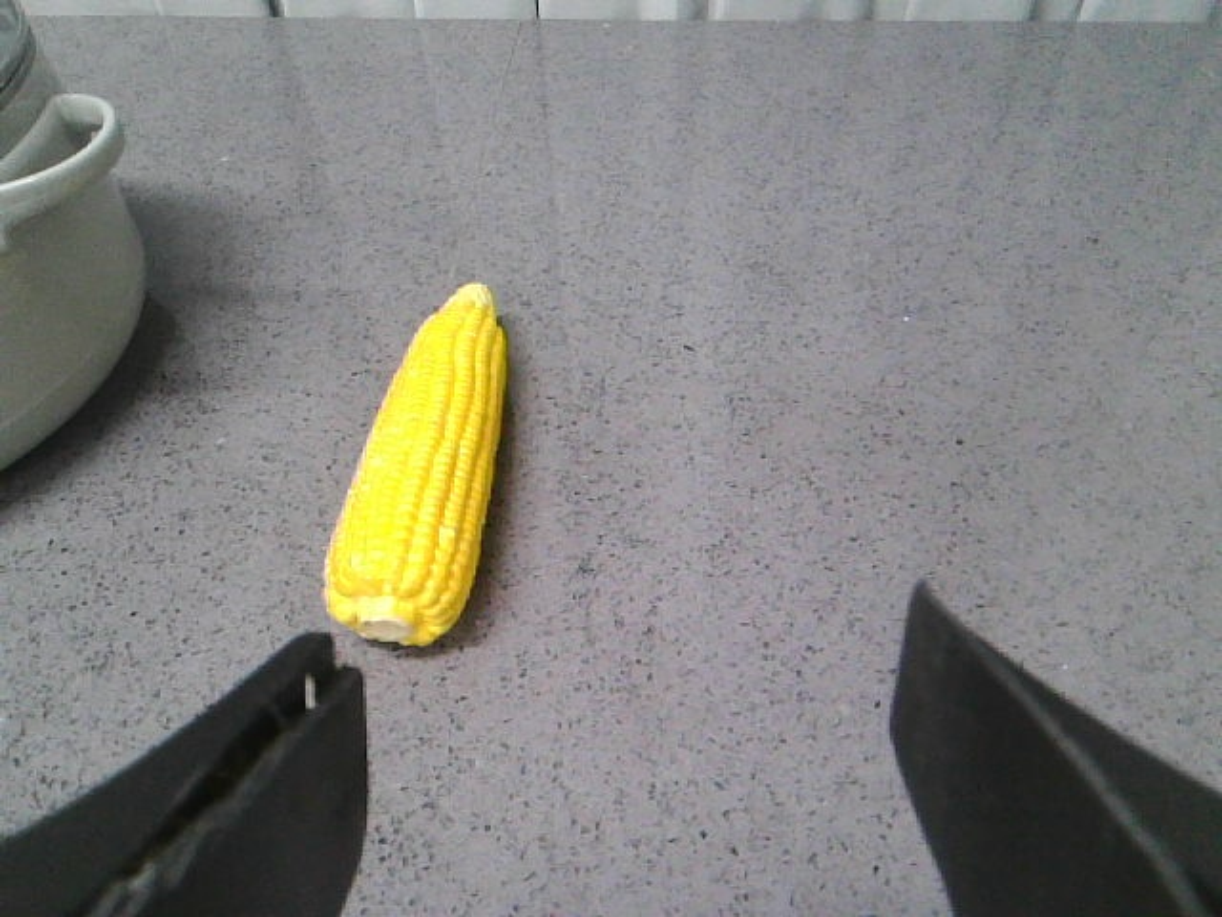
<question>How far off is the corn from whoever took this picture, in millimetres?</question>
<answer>314</answer>
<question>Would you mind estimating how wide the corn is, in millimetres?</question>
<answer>48</answer>
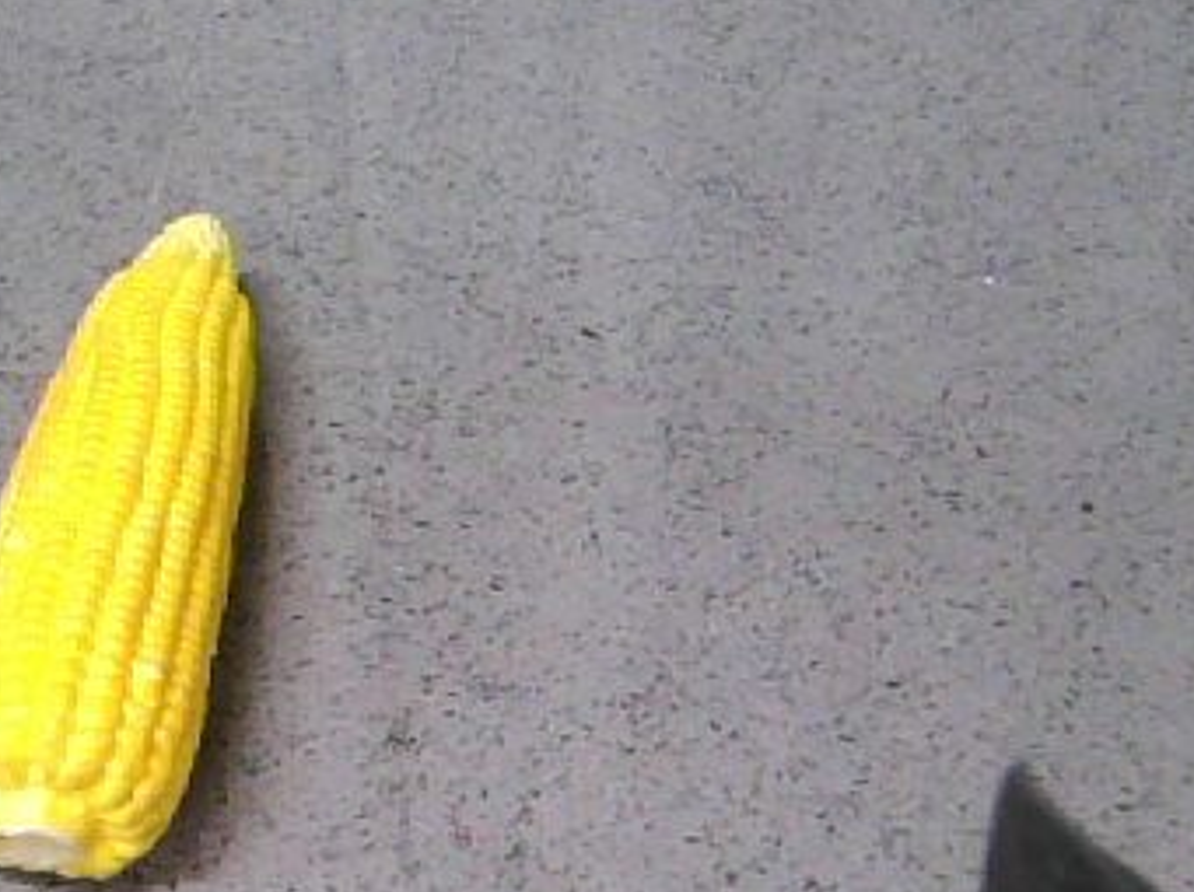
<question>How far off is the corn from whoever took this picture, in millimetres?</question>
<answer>314</answer>
